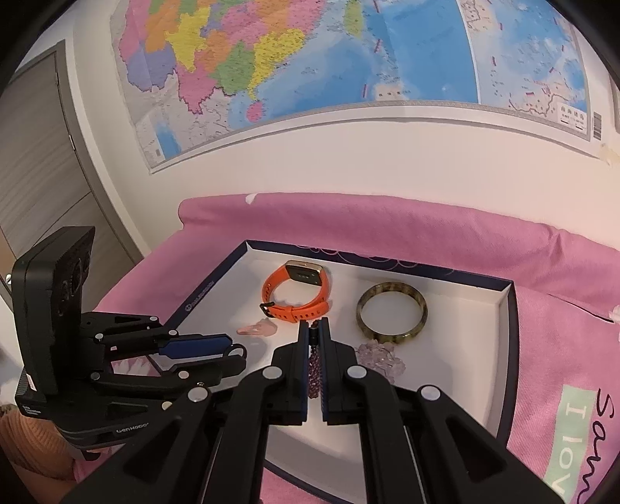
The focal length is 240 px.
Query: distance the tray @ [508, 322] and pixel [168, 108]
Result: About 628 mm
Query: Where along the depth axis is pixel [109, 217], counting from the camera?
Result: About 969 mm
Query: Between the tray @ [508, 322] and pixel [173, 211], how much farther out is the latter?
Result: About 503 mm
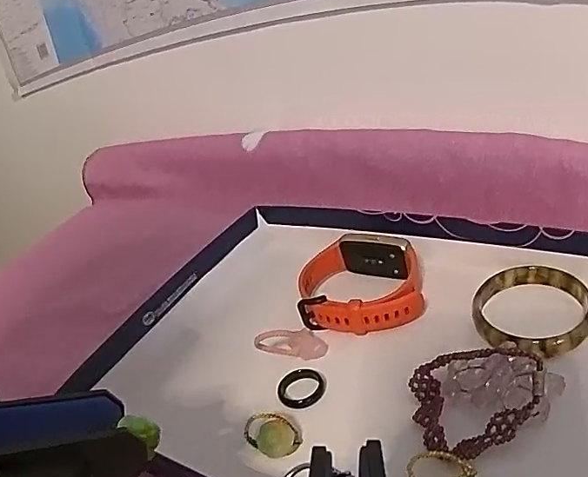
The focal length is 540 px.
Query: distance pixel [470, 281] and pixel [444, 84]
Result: About 151 mm
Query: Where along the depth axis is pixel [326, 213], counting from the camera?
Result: About 335 mm
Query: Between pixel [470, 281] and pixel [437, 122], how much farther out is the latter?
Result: About 93 mm
